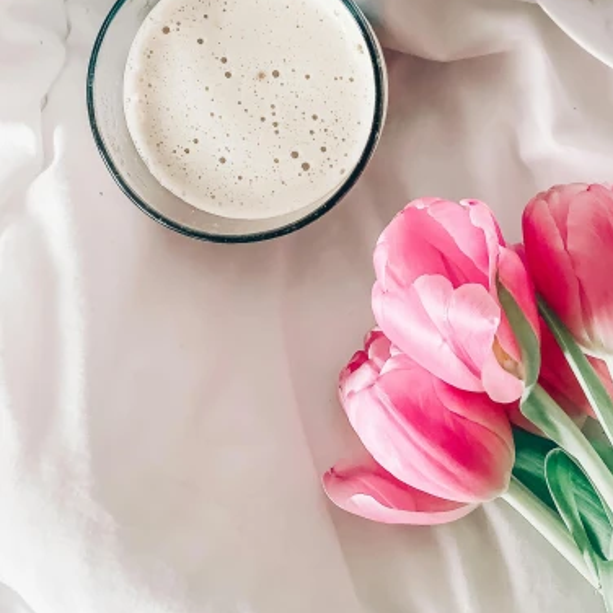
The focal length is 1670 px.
nearer the camera, the pink flower at pixel (452, 295) or the glass rim at pixel (372, 56) ... the pink flower
camera range to the clear drinking glass ... 52 centimeters
camera depth of point (189, 261) ... 52 centimeters
point (136, 388) depth (from camera) ... 49 centimeters
point (44, 114) camera depth ... 51 centimeters
point (227, 297) camera distance ... 52 centimeters
